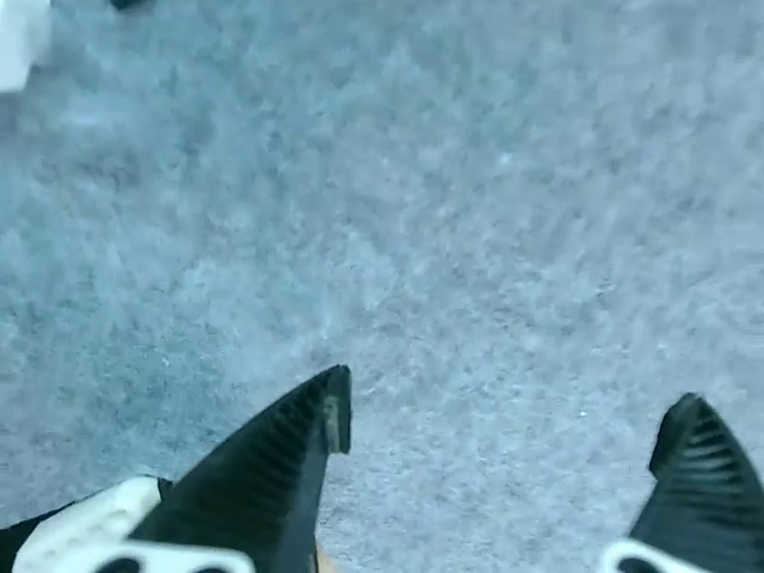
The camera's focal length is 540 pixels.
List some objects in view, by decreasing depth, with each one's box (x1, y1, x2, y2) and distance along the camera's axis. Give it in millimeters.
1. white object: [0, 0, 51, 93]; 139 mm
2. small black object: [129, 365, 351, 573]; 87 mm
3. small black object: [629, 394, 764, 573]; 83 mm

